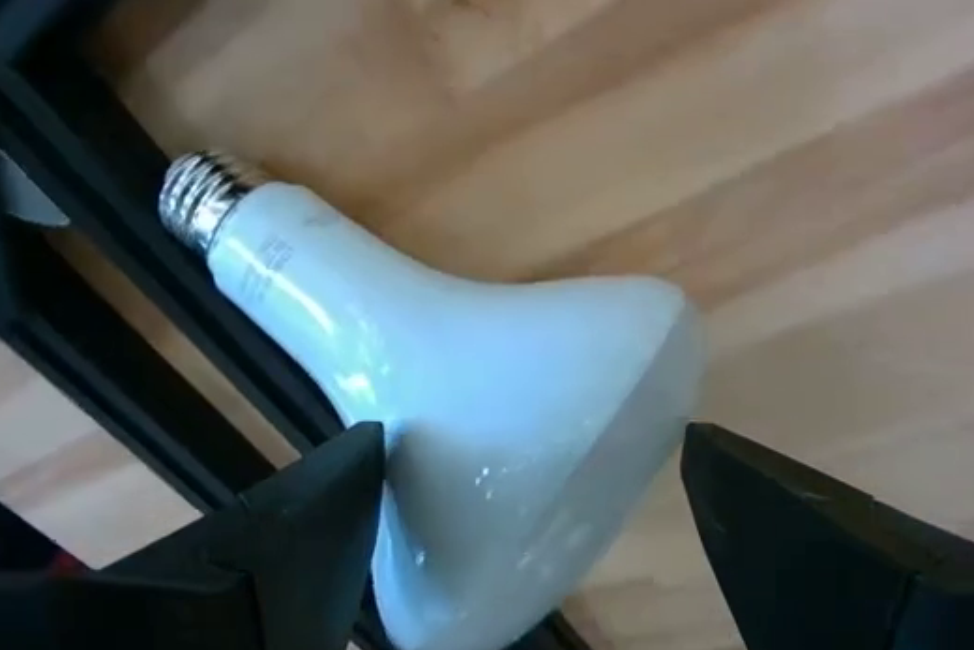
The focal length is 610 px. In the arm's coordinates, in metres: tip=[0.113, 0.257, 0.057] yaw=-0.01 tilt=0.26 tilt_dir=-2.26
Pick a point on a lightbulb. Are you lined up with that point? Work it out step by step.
Lightbulb: pixel (564, 456)
Spot straight below the gripper: (537, 448)
Gap right in the image ~ 0.005 m
Gap up in the image ~ 0.005 m
Image right, in the arm's axes = (cos(yaw), sin(yaw)) = (cos(-0.01), sin(-0.01)) = (1.000, -0.010)
Image up, in the arm's axes = (-sin(yaw), cos(yaw)) = (0.010, 1.000)
Move = gap right * image right + gap up * image up = 0.005 * (1.000, -0.010) + 0.005 * (0.010, 1.000) = (0.005, 0.005) m
Target = tip + move = (0.113, 0.257) + (0.005, 0.005) = (0.118, 0.262) m
Length of the move = sqrt(0.005**2 + 0.005**2) = 0.007 m
Lined up (within 0.02 m)? 0.007 < 0.02, so yes
